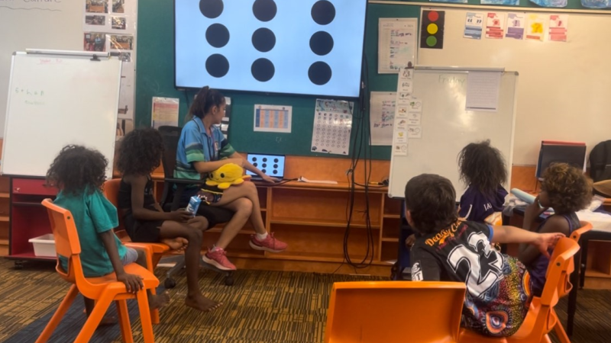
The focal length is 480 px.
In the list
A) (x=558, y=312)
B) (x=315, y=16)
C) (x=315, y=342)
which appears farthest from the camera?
(x=315, y=16)

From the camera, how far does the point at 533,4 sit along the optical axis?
3533mm

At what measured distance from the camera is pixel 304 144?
3721mm

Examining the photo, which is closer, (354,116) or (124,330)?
(124,330)

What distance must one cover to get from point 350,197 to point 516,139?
132 centimetres

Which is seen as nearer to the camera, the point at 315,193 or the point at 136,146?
the point at 136,146

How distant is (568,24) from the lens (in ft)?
11.5

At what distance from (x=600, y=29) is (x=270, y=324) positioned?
10.3 feet

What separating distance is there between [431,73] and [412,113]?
0.97ft

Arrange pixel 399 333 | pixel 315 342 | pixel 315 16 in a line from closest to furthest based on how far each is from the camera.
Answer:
pixel 399 333 → pixel 315 342 → pixel 315 16

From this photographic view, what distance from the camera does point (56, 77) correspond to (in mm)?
3369

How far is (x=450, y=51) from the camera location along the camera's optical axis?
3566 millimetres

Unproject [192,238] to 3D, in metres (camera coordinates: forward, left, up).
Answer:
(2.69, 0.63, -0.38)

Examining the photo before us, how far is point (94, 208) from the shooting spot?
1.93 metres

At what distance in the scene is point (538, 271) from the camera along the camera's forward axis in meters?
1.93

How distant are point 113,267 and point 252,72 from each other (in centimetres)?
204

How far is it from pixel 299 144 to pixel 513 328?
2444 millimetres

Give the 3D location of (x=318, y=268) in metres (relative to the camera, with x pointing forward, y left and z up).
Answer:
(3.67, -0.10, -0.75)

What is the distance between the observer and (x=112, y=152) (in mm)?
3305

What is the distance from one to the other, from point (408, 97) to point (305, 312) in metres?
1.54

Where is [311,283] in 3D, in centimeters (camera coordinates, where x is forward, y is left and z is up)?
(337, -4, -79)

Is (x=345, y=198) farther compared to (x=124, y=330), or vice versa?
(x=345, y=198)

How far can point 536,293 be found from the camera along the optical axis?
1917mm
